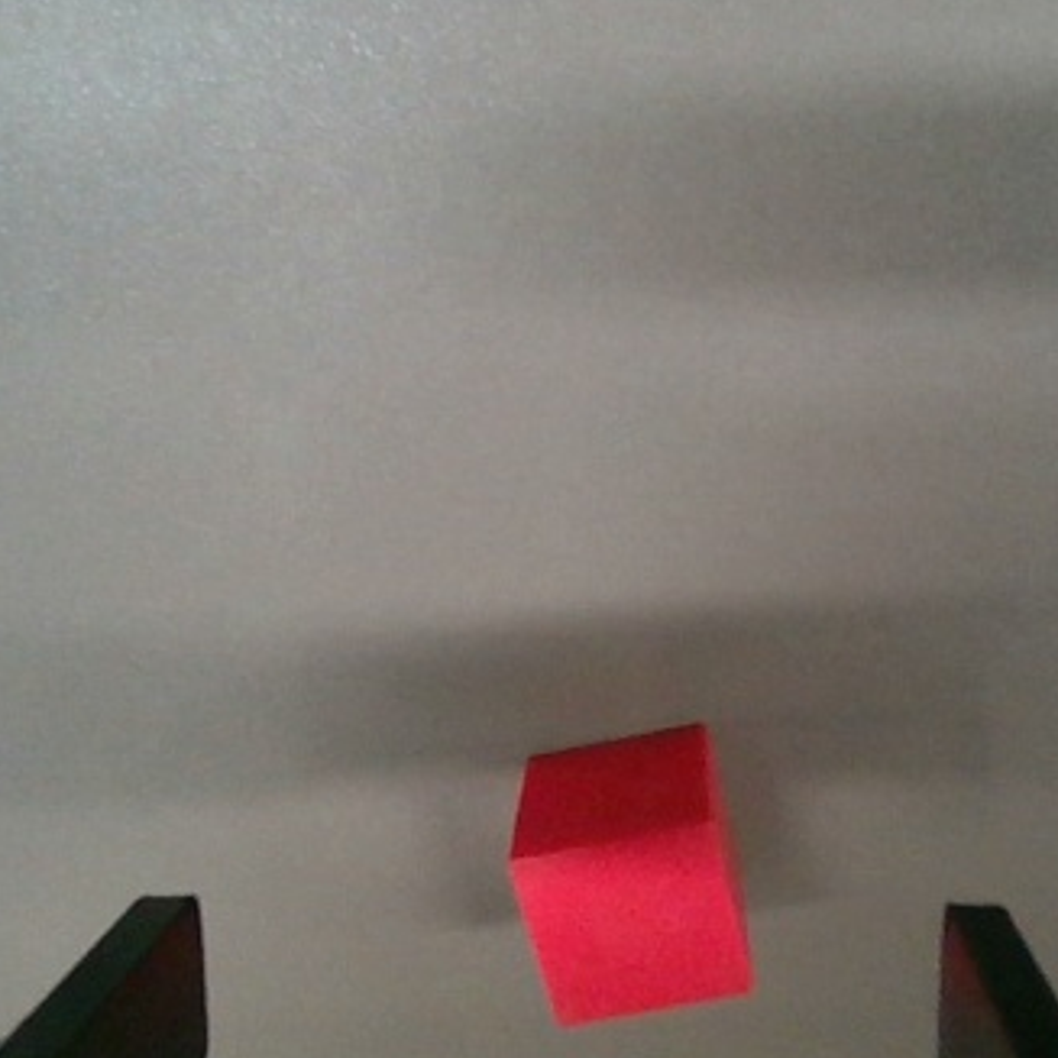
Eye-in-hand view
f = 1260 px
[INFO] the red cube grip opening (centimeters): 3.3
